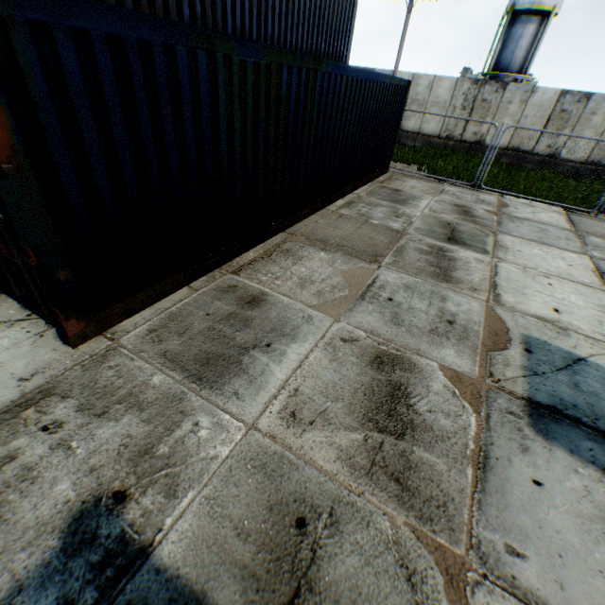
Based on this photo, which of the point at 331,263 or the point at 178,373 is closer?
the point at 178,373

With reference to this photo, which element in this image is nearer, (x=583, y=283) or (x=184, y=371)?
(x=184, y=371)

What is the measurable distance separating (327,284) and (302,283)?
41 cm

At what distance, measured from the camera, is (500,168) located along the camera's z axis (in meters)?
15.9

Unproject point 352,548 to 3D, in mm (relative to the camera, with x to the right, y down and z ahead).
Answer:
(361, 1790, 2199)

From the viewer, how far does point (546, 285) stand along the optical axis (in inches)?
229

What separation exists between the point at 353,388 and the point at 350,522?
128 centimetres

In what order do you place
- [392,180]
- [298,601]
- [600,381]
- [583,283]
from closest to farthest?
[298,601] < [600,381] < [583,283] < [392,180]

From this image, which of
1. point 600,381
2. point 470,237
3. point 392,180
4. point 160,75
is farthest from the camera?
point 392,180

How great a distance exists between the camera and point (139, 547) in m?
2.08

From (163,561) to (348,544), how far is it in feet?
4.22

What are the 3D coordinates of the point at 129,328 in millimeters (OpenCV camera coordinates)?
(-2128, 321, 3730)

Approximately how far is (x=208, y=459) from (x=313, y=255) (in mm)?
4041

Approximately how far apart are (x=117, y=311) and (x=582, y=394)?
5.76 meters

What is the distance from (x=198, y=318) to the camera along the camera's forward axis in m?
4.02

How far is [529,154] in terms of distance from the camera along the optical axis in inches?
651

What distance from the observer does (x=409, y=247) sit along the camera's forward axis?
6.59m

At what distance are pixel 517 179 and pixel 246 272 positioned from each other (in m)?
13.7

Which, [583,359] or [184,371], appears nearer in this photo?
[184,371]

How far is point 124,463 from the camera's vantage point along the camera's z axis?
2.49 metres

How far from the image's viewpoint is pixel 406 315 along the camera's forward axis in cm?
457

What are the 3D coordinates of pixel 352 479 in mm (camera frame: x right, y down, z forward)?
(424, 1513, 2582)

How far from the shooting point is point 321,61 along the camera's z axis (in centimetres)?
551
